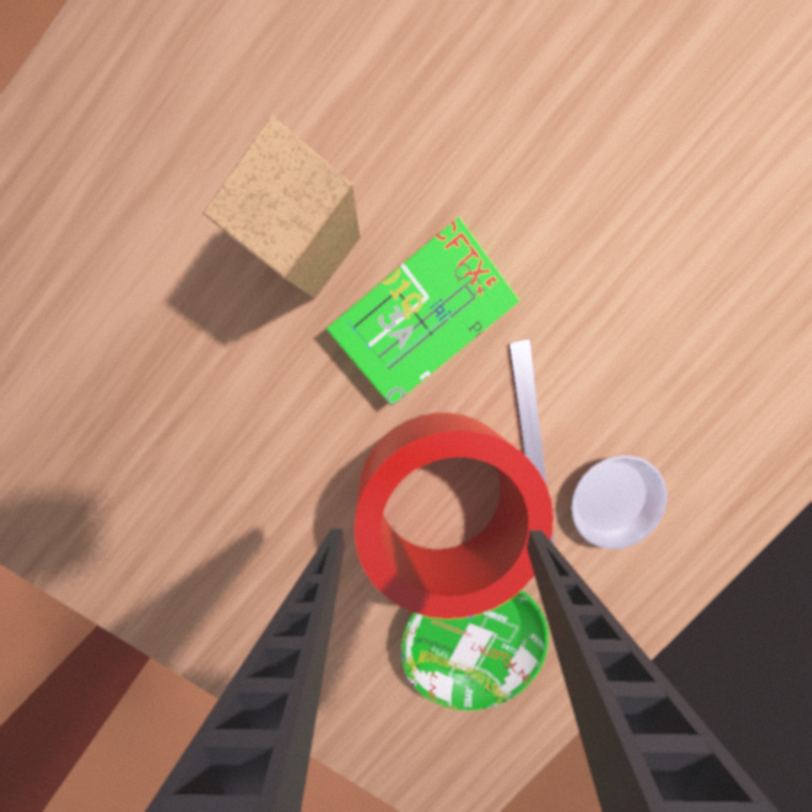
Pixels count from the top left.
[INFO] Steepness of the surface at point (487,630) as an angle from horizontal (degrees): 0
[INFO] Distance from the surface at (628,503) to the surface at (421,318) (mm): 180
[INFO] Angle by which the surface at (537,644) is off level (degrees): 54
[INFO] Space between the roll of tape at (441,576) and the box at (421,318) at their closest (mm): 14
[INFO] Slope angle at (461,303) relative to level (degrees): 0
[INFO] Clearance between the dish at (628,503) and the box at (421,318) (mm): 108
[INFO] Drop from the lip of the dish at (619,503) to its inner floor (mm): 9
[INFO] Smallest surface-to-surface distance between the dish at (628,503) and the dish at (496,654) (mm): 50
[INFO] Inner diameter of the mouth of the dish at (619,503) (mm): 58
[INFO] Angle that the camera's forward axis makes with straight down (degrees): 11
